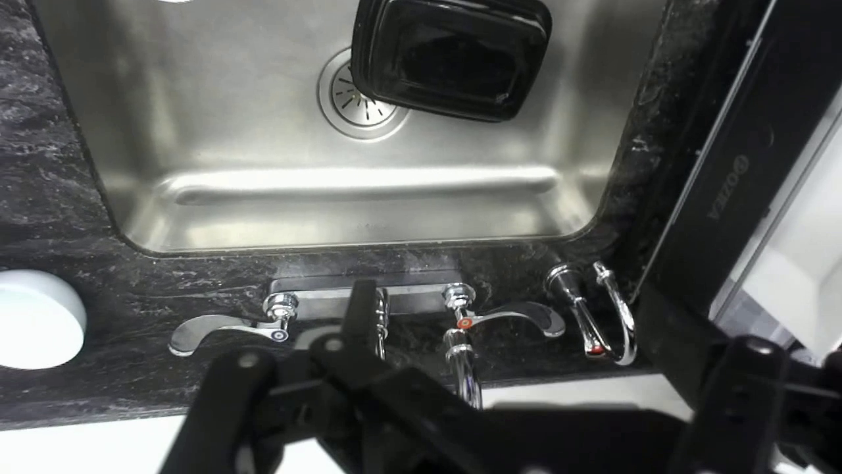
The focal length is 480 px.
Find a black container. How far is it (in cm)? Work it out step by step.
Location: (453, 58)
Opposite edges: (349, 61), (543, 61)
Span in pixels = 543 − 349 = 194 px
True span ≈ 20.7 cm
Depth = focal length × true span ÷ span in pixels = 480 × 20.7 ÷ 194 = 51.2 cm
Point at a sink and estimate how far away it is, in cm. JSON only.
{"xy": [250, 131], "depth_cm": 59.2}
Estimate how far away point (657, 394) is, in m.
0.641
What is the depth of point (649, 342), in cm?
15.3
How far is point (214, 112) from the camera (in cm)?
57.8
